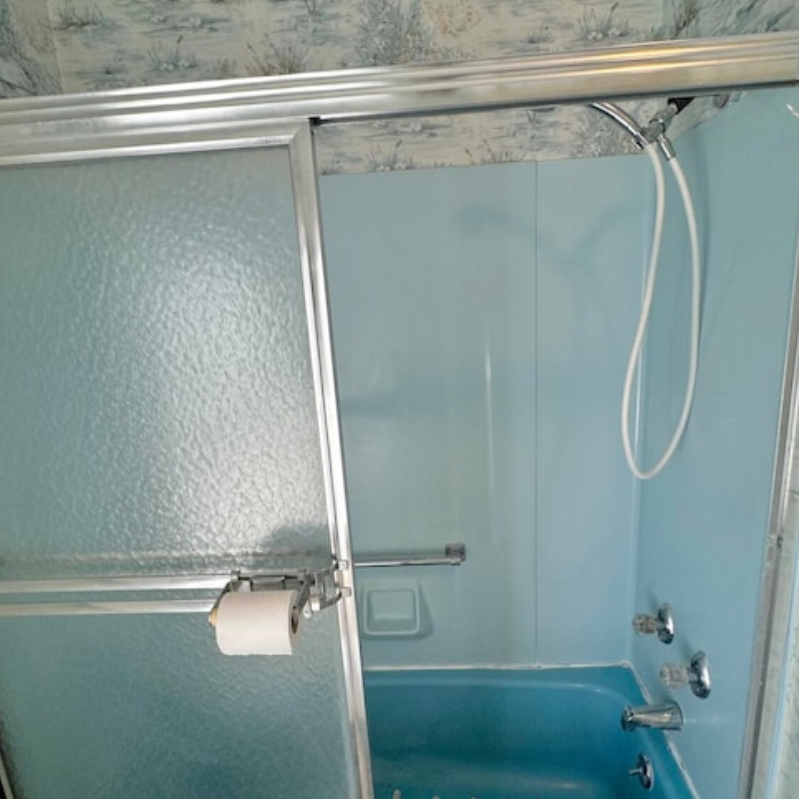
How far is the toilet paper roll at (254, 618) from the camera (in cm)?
87.8
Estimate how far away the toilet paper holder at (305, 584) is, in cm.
94.6
